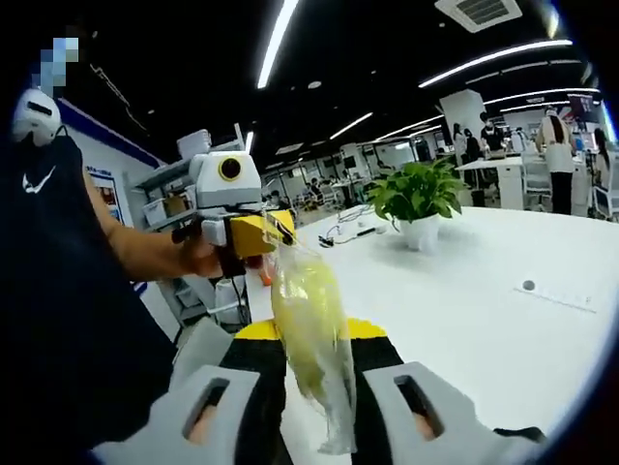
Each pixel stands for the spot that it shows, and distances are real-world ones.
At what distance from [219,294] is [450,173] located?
136.4cm

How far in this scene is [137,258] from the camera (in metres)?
0.255

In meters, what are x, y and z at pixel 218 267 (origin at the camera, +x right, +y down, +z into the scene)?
(-0.124, 0.052, 0.250)

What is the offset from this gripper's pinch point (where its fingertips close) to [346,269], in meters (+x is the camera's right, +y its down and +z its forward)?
(0.124, 0.099, 0.623)

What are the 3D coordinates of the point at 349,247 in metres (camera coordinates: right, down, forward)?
(0.187, 0.090, 0.968)

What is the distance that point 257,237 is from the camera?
128 mm

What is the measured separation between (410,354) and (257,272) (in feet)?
2.816

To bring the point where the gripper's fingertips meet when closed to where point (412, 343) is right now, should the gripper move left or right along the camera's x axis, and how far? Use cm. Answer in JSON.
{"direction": "right", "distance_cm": 19.2}

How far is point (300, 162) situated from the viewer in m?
5.730

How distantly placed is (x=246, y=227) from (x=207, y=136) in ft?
8.279

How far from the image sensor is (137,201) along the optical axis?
6.041 ft

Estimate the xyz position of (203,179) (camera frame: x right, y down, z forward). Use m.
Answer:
(-0.120, -0.055, 0.201)

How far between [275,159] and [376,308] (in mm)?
5820

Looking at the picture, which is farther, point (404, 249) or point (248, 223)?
point (404, 249)

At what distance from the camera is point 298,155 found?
5756 mm

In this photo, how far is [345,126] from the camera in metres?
4.972

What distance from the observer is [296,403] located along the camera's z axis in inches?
10.56

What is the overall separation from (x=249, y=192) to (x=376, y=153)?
227.21 inches

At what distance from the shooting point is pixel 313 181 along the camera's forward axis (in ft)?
19.175

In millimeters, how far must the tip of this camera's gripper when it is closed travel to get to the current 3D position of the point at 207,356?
321

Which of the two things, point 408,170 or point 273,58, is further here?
point 273,58

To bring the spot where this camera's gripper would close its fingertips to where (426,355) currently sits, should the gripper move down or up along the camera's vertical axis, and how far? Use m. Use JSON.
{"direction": "down", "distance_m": 0.179}

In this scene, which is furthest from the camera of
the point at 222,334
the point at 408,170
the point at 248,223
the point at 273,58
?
the point at 273,58

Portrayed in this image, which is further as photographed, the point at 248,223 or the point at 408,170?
the point at 408,170

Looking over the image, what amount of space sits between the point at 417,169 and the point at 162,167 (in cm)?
233.3

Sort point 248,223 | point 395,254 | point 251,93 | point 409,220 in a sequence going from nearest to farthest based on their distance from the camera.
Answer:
point 248,223 < point 409,220 < point 395,254 < point 251,93

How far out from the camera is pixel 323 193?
5722 millimetres
